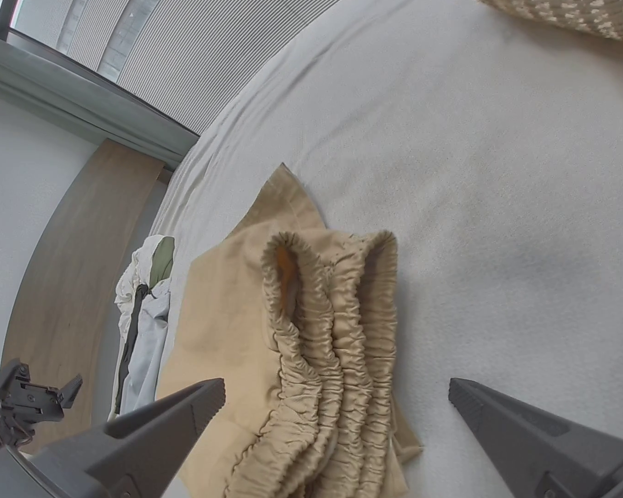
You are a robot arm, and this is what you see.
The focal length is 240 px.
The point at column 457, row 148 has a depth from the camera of 117 millimeters.
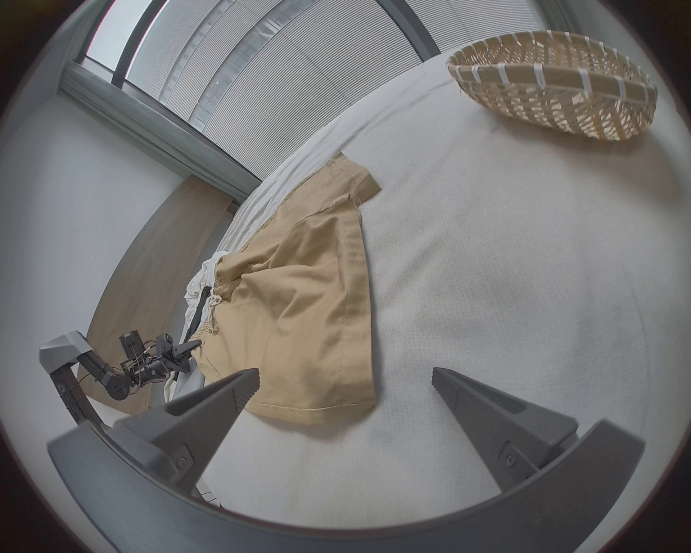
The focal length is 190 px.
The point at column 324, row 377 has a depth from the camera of 114 millimeters.
